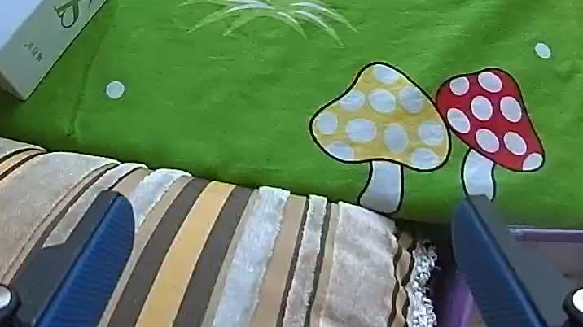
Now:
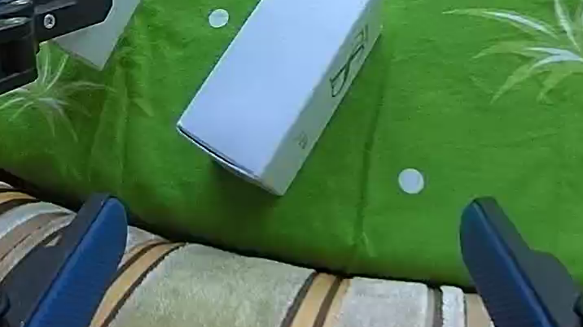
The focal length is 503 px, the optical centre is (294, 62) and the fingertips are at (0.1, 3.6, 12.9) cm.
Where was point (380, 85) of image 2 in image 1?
[105, 24]
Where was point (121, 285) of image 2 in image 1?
out of view
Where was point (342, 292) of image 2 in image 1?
[35, 159]
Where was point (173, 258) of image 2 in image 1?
out of view
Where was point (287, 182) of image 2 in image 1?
[30, 90]
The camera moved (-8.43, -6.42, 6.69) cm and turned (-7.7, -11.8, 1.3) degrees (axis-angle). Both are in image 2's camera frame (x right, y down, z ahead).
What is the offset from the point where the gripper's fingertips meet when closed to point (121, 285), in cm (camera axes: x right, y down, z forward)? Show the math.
Match in image 1: out of view, so can't triangulate
Estimated depth: about 15.5 cm
Right of the camera: about -6.0 cm
Down from the camera: about 7.8 cm
Offset = (right, down, depth) - fingertips = (-6.0, 7.8, 15.5) - (0.1, 3.6, 12.9) = (-6.1, 4.2, 2.6) cm
Between the fingers? no
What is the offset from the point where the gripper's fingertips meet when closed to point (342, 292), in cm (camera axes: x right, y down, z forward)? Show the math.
Match in image 1: (35, 159)
Lens distortion: significant, but it mostly cancels in the depth
Without the rotation = (35, 159) rotated by (7.7, 11.8, -1.3) degrees = (159, 89)
Parallax in y = 89 - 292 = -203 px
Pixels from centre = 89 - 62 = 27 px
Depth = (focal length * move down - pixels from centre * move ahead) / parallax = (503 * (-6.42) - 27 * 6.69) / (-203) = (-3229.26 - 180.63) / (-203) = -3409.89 / (-203) = 16.8 cm
Right of the camera: about 1.7 cm
Down from the camera: about 8.4 cm
Offset = (right, down, depth) - fingertips = (1.7, 8.4, 16.8) - (0.1, 3.6, 12.9) = (1.6, 4.8, 3.9) cm
Between the fingers? no
